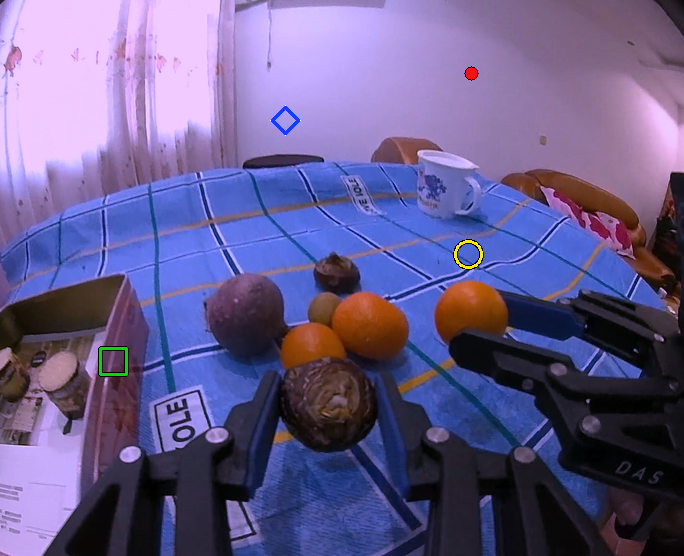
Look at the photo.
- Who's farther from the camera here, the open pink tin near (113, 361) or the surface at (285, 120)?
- the surface at (285, 120)
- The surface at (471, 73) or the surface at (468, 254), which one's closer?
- the surface at (468, 254)
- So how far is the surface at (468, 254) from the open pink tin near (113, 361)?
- about 355 mm
